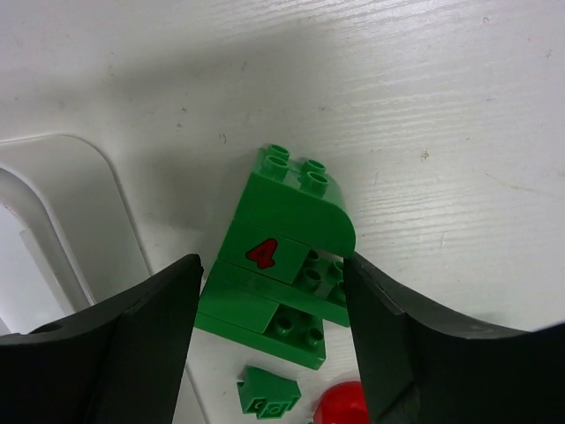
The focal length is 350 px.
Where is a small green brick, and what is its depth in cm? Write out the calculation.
Pixel: (267, 395)
Opposite edges: (237, 385), (293, 406)
Span in the image = √((293 − 237)² + (406 − 385)²) = 60 px
Physical span ≈ 3.5 cm
Distance = focal length × physical span ÷ span in the image = 350 × 3.5 ÷ 60 = 20.4 cm
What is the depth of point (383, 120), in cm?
14.2
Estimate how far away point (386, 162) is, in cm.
14.9
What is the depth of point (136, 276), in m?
0.163
